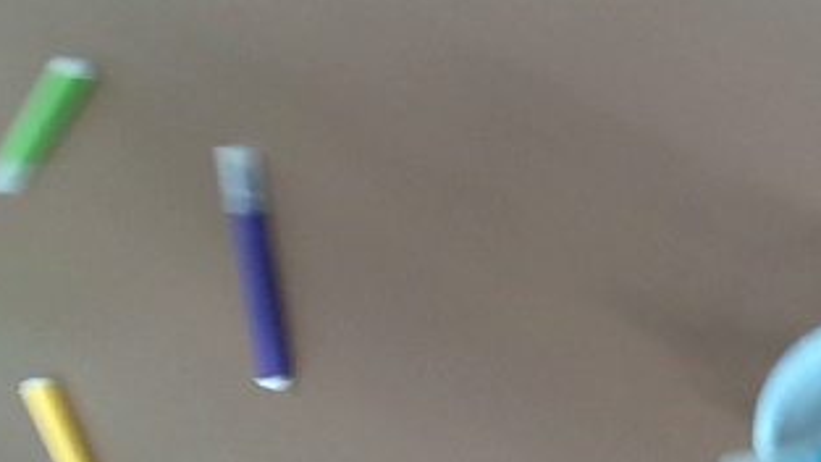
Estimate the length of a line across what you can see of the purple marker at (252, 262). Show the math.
True size ≈ 13.1 cm
Opposite edges: (237, 148), (270, 389)
Apparent size = √((270 - 237)² + (389 - 148)²) = 243 px
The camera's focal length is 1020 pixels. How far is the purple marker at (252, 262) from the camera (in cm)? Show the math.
Distance = focal length · true size / apparent size = 1020 · 13.1 / 243 = 55.0 cm
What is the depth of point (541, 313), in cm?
45.5
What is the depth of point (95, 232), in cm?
63.1
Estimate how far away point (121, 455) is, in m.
0.663
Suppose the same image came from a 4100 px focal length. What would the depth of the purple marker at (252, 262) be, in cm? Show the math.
Distance = focal length · true size / apparent size = 4100 · 13.1 / 243 = 221.0 cm
